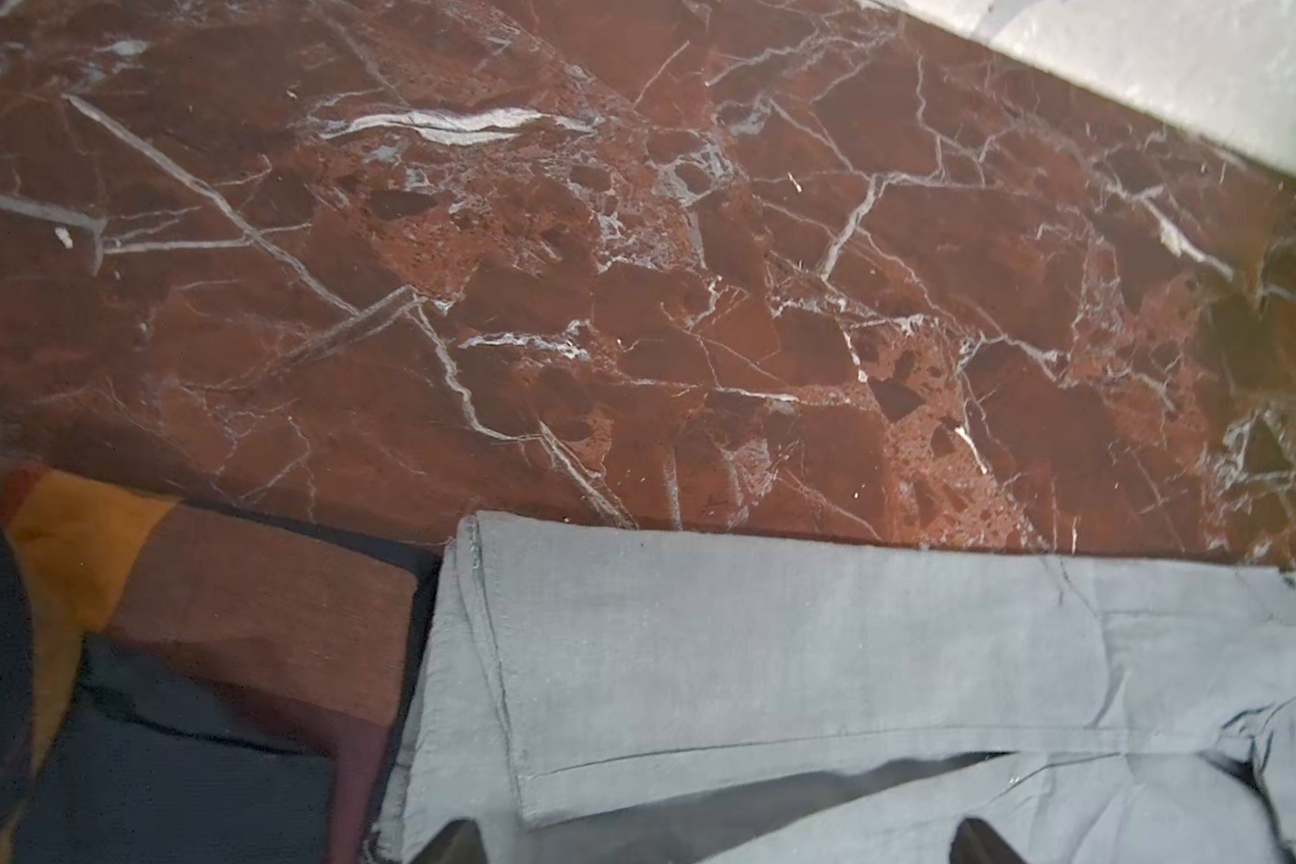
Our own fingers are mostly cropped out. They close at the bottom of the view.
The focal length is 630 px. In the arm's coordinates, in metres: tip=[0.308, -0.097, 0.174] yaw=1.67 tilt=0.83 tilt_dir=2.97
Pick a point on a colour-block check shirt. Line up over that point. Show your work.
Colour-block check shirt: pixel (212, 602)
Going straight down, the gripper lands at: (597, 781)
Error right in the picture ≈ -0.126 m
Error up in the picture ≈ 0.054 m
Picture right, in the arm's axes = (cos(yaw), sin(yaw)) = (cos(1.67), sin(1.67)) = (-0.099, 0.995)
Picture up, in the arm's axes = (-sin(yaw), cos(yaw)) = (-0.995, -0.099)
Move = error right × picture right + error up × picture up = -0.126 × (-0.099, 0.995) + 0.054 × (-0.995, -0.099) = (-0.041, -0.131) m
Goal = tip + move = (0.308, -0.097) + (-0.041, -0.131) = (0.267, -0.228) m
Length of the move = √((-0.041)² + (-0.131)²) = 0.137 m
Already lined up (within 0.02 m)? 0.137 ≥ 0.02, so no
